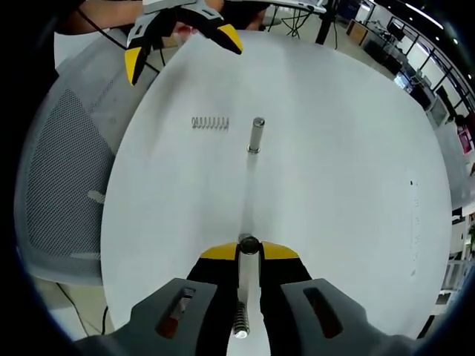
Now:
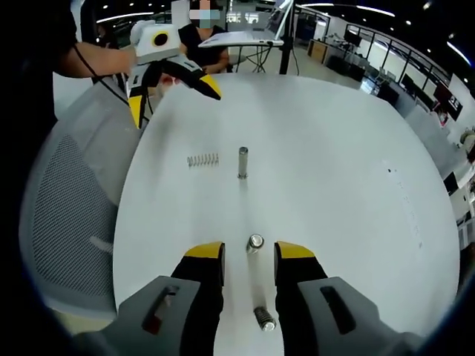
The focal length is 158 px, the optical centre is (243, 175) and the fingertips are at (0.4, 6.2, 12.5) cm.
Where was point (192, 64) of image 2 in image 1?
[212, 12]
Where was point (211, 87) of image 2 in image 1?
[230, 39]
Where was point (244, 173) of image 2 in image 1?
[256, 147]
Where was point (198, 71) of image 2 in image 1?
[218, 20]
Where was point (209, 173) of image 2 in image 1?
[216, 139]
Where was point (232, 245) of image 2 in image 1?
[228, 229]
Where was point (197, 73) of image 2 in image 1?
[215, 21]
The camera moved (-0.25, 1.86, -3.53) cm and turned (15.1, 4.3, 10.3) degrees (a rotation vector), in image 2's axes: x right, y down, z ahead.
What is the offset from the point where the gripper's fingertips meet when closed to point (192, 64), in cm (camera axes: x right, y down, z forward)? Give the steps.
Match in image 1: (212, 12)
Lens distortion: too large to triangulate
Estimated depth ≈ 20.1 cm
Right of the camera ≈ -8.4 cm
Down from the camera ≈ -18.1 cm
Offset = (right, down, depth) − fingertips = (-8.4, -18.1, 20.1) − (0.4, 6.2, 12.5) = (-8.8, -24.3, 7.6) cm
If I closed now, would that point be between the fingertips? no
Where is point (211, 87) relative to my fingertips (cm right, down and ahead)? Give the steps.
Match in image 1: (230, 39)
Lens distortion: too large to triangulate
Estimated depth ≈ 20.4 cm
Right of the camera ≈ -4.8 cm
Down from the camera ≈ -13.0 cm
Offset = (right, down, depth) − fingertips = (-4.8, -13.0, 20.4) − (0.4, 6.2, 12.5) = (-5.2, -19.2, 7.9) cm
If I closed now, would that point be between the fingertips? no
